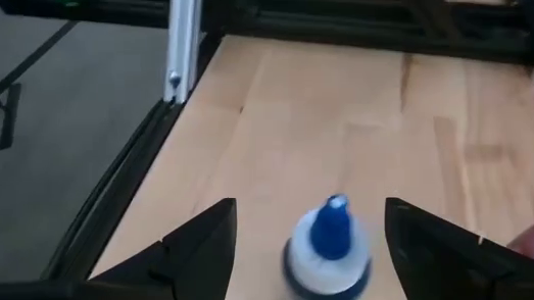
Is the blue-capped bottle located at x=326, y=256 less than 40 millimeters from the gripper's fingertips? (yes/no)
Yes.
